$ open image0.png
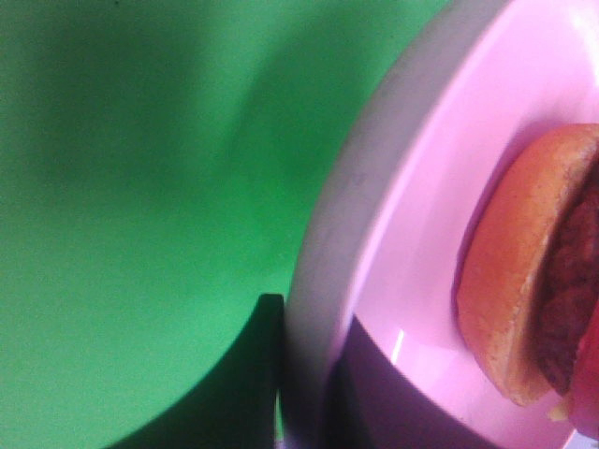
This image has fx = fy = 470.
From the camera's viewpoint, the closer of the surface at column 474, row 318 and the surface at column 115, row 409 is the surface at column 474, row 318.
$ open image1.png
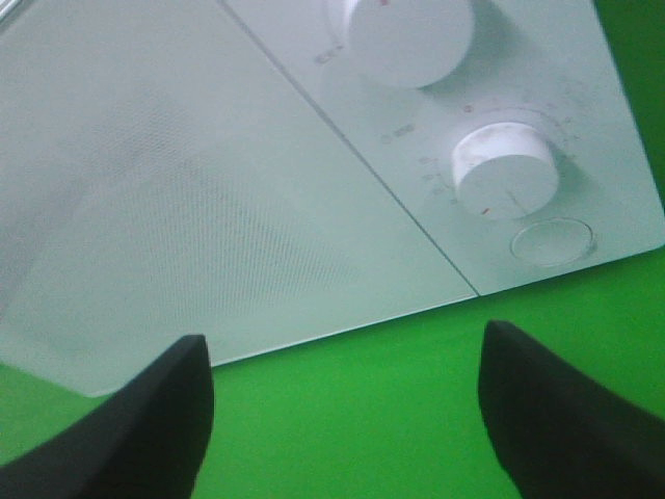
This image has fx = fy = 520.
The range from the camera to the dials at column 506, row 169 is 7.4 inches.
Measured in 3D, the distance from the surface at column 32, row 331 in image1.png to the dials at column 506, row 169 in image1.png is 12.7 inches.
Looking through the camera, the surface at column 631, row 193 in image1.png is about 8.4 inches away.
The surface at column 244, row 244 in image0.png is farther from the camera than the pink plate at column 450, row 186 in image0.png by 2.7 inches.
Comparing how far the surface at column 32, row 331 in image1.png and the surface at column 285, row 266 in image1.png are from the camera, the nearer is the surface at column 285, row 266 in image1.png.
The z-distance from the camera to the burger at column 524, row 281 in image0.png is 5.4 inches.
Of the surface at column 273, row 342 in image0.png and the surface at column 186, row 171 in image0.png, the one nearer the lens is the surface at column 273, row 342 in image0.png.
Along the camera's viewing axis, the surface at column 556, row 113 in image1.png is 7.3 inches out.
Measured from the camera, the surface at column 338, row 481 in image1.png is 10.9 inches away.
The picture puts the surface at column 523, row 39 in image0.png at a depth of 5.1 inches.
